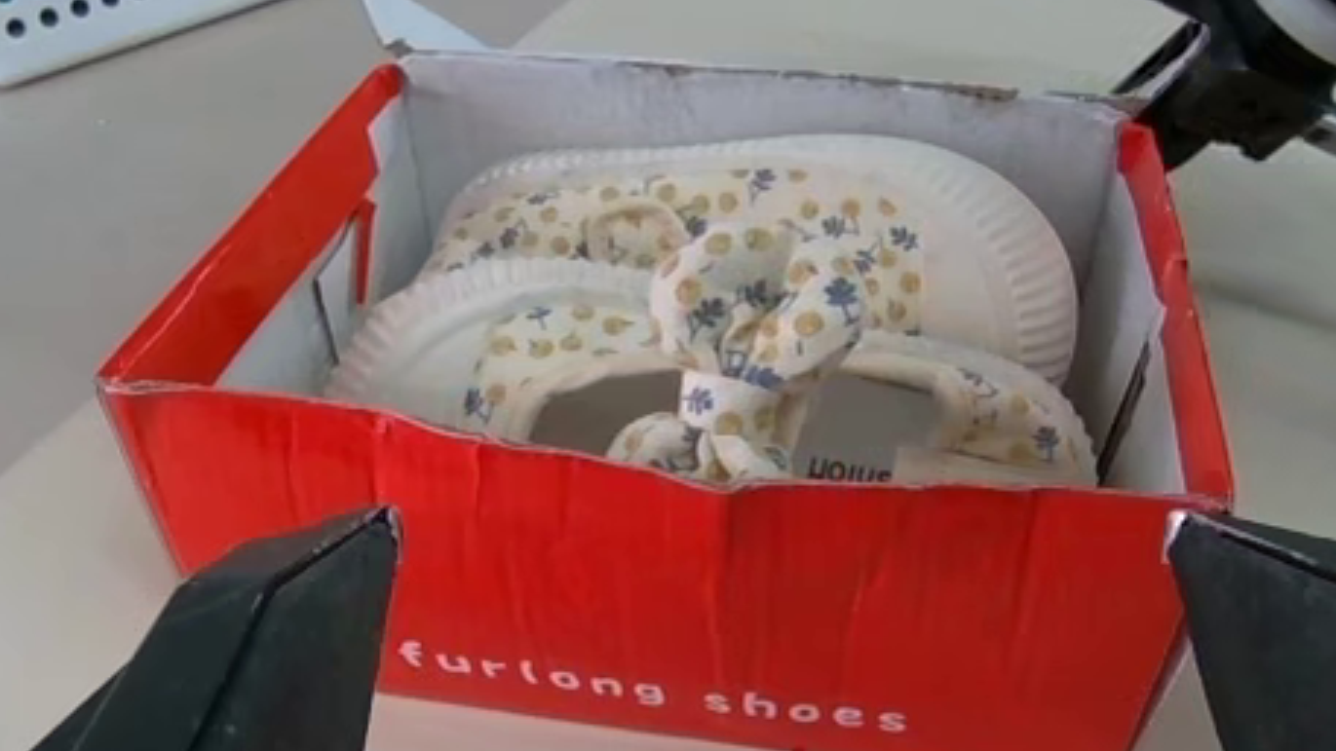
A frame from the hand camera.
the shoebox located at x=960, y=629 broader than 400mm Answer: no
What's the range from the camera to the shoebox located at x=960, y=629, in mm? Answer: 203
